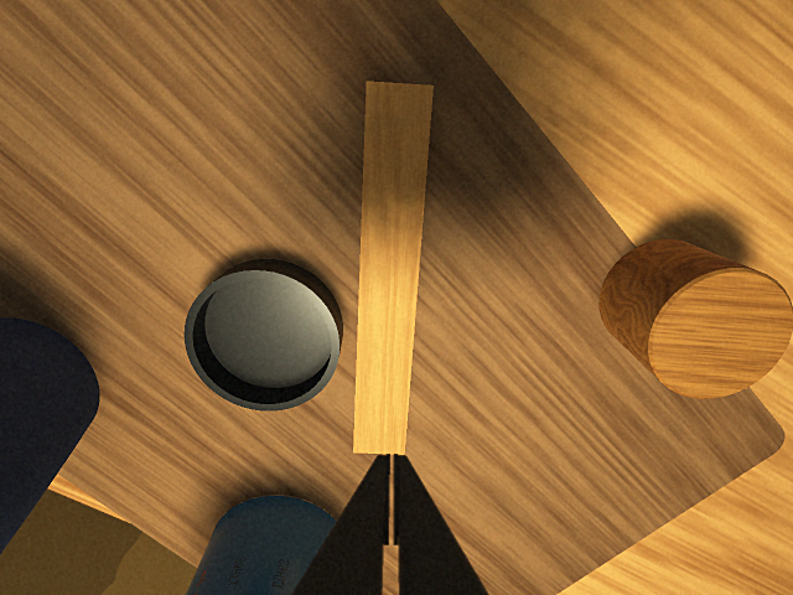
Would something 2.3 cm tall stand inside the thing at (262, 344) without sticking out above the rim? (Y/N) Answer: N
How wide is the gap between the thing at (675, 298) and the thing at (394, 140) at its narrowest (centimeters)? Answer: 8.2 cm
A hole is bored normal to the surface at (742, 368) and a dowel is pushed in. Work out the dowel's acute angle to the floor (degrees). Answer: 90 degrees
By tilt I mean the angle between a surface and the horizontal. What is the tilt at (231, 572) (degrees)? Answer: 90 degrees
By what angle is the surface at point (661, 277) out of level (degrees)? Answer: 90 degrees
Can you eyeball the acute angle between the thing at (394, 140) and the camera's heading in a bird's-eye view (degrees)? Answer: 5 degrees
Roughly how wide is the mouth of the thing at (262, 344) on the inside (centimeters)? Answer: 5.9 cm
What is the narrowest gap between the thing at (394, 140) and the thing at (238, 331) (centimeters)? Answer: 0.7 cm
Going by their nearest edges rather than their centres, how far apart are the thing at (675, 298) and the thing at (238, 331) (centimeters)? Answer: 11.7 cm
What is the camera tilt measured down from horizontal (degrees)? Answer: 70 degrees
